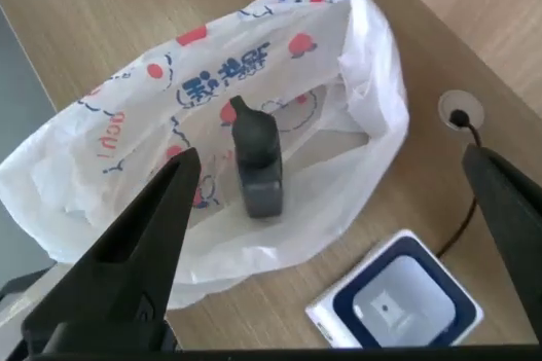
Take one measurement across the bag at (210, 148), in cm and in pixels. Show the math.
Real size ≈ 19.3 cm
Endpoints: (162, 44), (267, 270)
Size in pixels = √((267 − 162)² + (270 − 44)²) = 249 px
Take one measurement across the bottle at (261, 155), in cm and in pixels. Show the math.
Real size ≈ 3.7 cm
Endpoints: (236, 159), (281, 152)
Size in pixels = √((281 − 236)² + (159 − 152)²) = 46 px
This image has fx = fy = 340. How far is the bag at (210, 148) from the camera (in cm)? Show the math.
Distance = focal length × real size / size in pixels = 340 × 19.3 / 249 = 26.4 cm
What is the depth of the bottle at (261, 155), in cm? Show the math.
Distance = focal length × real size / size in pixels = 340 × 3.7 / 46 = 27.3 cm
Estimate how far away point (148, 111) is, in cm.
29.5
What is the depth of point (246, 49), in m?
0.292
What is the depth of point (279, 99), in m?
0.360
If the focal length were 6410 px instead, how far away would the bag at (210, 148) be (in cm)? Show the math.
Distance = focal length × real size / size in pixels = 6410 × 19.3 / 249 = 496.8 cm
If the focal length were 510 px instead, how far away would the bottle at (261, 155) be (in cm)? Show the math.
Distance = focal length × real size / size in pixels = 510 × 3.7 / 46 = 41.0 cm
